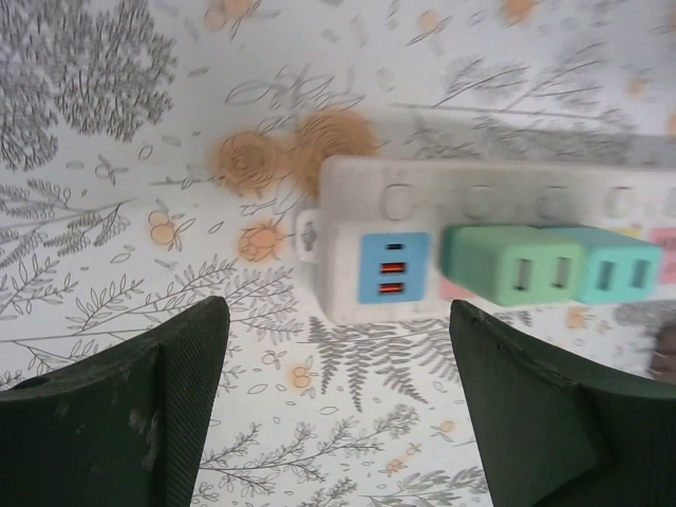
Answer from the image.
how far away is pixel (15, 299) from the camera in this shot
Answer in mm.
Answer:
187 millimeters
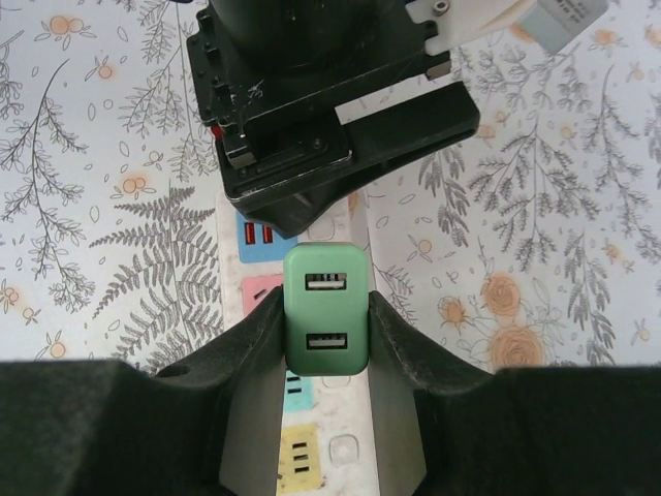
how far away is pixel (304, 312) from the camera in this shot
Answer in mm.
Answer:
121 millimeters
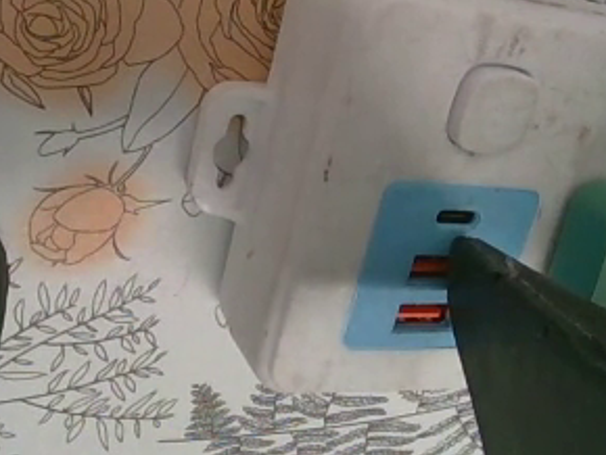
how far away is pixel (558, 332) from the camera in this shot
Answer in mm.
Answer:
102 millimeters
